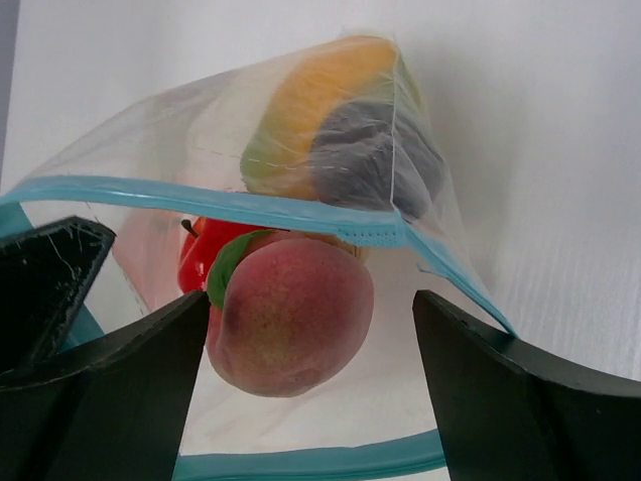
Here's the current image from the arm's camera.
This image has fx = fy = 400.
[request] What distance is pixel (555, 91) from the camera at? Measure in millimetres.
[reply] Around 201 mm.
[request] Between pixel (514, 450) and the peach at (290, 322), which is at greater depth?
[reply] The peach at (290, 322), I'd say.
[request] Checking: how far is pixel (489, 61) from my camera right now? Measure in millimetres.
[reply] It's roughly 217 mm from the lens.
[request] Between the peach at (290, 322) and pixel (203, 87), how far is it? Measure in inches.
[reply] Roughly 10.2 in in a straight line.
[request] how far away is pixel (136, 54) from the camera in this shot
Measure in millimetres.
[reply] Looks like 366 mm.
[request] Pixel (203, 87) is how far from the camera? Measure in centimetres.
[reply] 32.1 cm, roughly.
